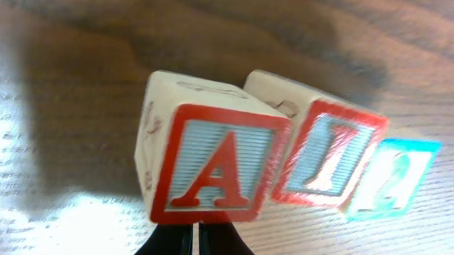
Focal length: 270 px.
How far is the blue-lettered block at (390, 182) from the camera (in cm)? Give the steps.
Physical size ≈ 2.9 cm
Edge pixels: (372, 219), (413, 139)
Apparent size = √((413 − 372)² + (219 − 139)²) = 90 px
Distance from the camera = focal length × physical size / apparent size = 270 × 2.9 / 90 = 8.7 cm
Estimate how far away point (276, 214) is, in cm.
11.8
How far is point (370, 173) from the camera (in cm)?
7.8
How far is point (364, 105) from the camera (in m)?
0.112
